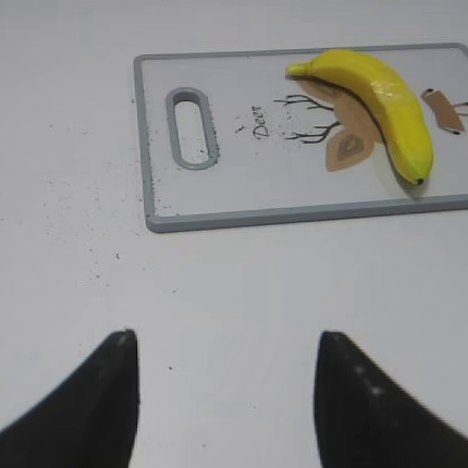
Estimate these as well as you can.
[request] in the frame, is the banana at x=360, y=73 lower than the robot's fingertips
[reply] no
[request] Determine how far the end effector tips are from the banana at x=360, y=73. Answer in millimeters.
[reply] ~425 mm
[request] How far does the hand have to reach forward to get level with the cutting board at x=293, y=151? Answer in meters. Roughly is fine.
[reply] ~0.37 m
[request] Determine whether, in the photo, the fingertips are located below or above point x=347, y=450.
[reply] above
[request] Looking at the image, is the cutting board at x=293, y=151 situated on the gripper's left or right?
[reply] right
